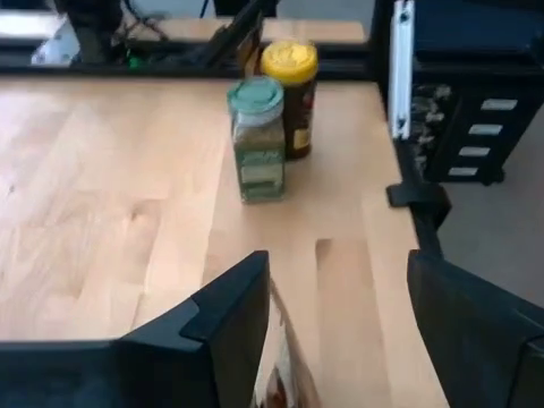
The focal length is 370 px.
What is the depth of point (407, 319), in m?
0.284
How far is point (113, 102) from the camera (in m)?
0.445
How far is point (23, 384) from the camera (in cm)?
3.5
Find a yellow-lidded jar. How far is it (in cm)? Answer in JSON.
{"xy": [290, 62], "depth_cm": 31.4}
